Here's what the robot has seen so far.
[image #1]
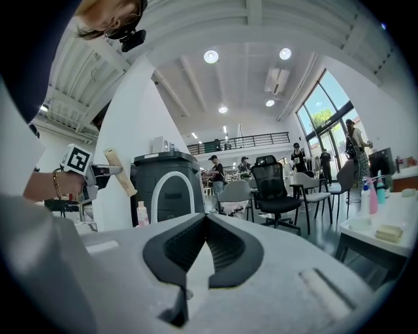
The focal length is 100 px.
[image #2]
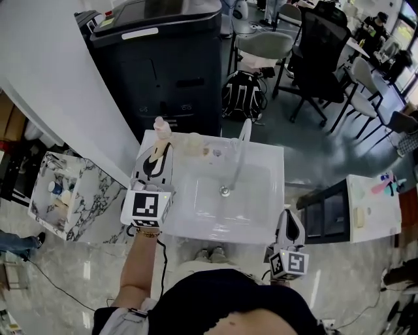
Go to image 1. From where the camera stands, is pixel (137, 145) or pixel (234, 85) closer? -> Pixel (137, 145).
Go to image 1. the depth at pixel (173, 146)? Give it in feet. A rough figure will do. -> 8 ft.
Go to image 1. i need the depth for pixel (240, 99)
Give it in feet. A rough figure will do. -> 17 ft.
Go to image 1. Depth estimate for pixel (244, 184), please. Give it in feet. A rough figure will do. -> 4 ft.
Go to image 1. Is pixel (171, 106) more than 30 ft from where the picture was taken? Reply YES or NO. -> NO.
